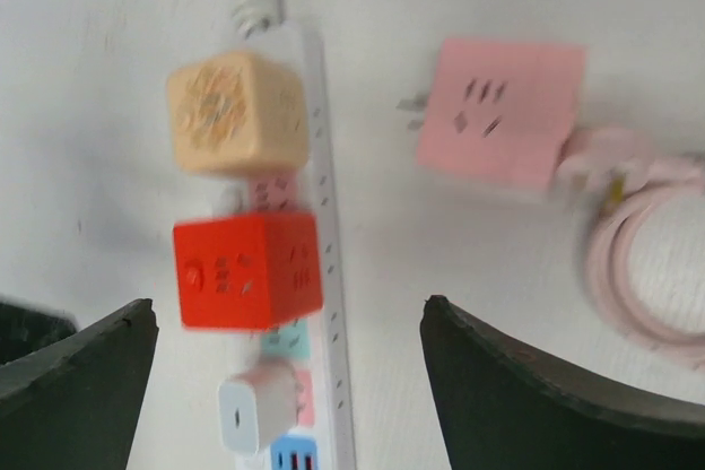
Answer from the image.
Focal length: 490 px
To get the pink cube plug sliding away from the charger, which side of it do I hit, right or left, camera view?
Left

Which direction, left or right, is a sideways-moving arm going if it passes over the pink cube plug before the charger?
Left

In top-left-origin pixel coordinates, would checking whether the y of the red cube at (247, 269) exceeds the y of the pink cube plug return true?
Yes

